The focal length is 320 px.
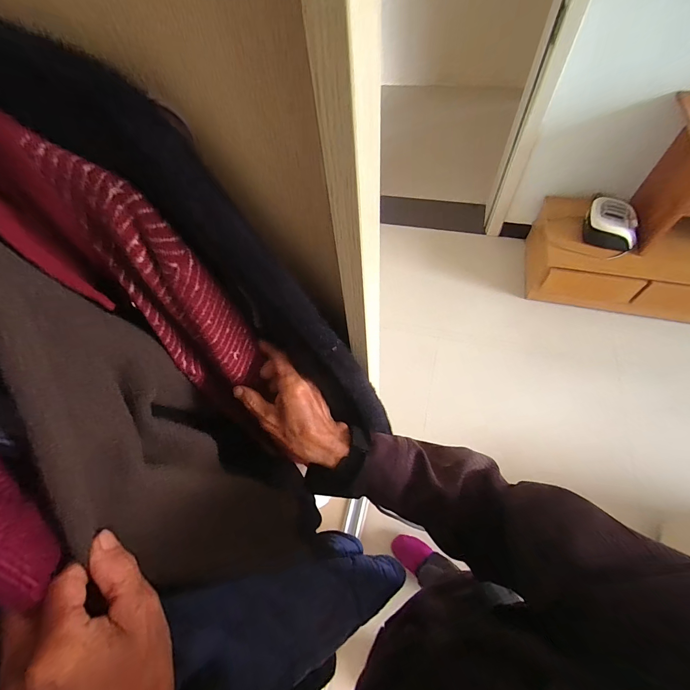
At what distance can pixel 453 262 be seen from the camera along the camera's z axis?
2004mm

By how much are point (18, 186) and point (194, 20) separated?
0.167m

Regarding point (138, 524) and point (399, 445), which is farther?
point (399, 445)

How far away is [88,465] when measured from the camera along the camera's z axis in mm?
204

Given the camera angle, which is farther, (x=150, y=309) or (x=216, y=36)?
(x=150, y=309)

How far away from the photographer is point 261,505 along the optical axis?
376 millimetres

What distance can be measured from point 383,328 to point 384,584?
1.459 meters

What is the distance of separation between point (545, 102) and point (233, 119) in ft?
5.060

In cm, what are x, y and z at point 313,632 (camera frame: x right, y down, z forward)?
(-3.5, 31.8, 35.7)

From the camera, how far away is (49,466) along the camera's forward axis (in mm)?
187

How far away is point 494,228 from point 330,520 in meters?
1.647

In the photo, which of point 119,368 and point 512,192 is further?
point 512,192

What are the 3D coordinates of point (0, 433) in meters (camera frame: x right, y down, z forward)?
(-0.193, 0.050, 0.181)

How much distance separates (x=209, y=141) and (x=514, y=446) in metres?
1.769

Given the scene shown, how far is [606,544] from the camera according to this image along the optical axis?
0.260 m

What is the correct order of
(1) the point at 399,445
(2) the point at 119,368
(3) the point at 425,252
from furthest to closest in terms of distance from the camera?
(3) the point at 425,252 → (1) the point at 399,445 → (2) the point at 119,368

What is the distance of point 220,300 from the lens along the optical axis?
287 mm

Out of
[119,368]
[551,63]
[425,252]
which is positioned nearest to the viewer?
[119,368]

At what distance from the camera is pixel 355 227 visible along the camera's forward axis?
0.197 m

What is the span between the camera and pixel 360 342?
1.022 feet

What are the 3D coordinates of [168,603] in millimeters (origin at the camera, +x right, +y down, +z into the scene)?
(-139, 203, 253)

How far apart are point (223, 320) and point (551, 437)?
158.9cm

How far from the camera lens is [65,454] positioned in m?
0.188
